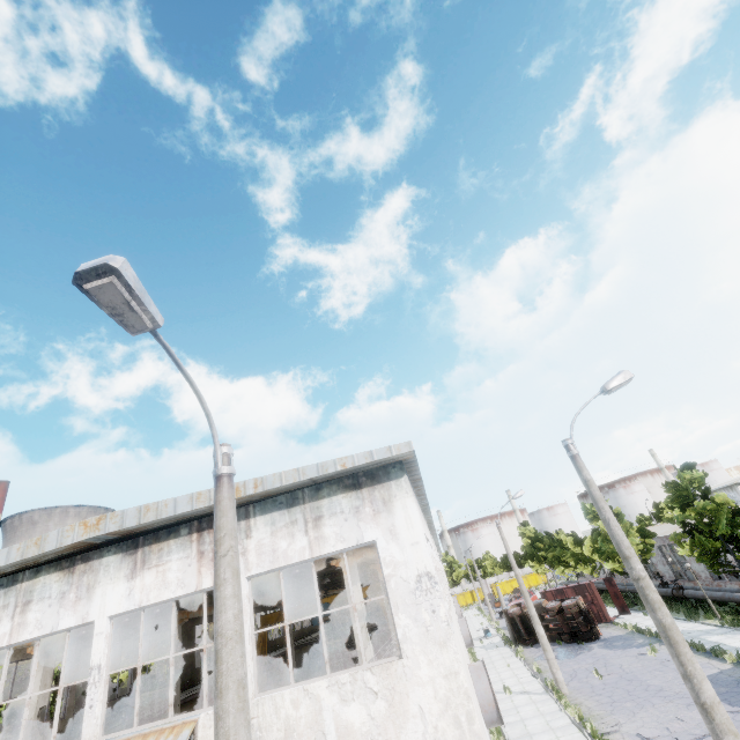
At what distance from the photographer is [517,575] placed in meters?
22.5

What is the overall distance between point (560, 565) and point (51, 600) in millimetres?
55722

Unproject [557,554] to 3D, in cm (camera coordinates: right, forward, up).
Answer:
(2411, 4747, -2366)

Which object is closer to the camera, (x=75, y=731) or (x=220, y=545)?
(x=220, y=545)

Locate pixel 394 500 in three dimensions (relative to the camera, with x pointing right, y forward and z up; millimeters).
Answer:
(701, 10430, -3667)

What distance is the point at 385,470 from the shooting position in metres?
10.9

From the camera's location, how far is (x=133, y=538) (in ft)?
37.7

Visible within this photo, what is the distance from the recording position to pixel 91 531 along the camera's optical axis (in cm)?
1095

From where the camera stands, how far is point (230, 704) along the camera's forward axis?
12.0 feet

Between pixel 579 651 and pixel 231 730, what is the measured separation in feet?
107

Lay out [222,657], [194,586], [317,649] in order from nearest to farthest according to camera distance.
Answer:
[222,657], [194,586], [317,649]

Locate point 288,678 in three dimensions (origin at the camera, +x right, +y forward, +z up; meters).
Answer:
(-8.32, 37.78, -31.46)

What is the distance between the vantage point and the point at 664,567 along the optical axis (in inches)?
1455

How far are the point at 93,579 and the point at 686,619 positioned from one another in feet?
120

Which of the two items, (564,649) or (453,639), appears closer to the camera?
(453,639)

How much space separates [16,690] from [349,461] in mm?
28973

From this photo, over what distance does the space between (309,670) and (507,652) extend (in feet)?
80.1

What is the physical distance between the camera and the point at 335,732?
8281 mm

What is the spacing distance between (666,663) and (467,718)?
20.3 meters

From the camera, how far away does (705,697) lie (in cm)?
696

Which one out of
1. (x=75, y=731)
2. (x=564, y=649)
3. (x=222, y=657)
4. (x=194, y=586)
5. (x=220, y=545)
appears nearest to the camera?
(x=222, y=657)

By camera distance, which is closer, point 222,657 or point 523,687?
point 222,657

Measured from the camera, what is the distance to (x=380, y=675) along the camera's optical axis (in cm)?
862
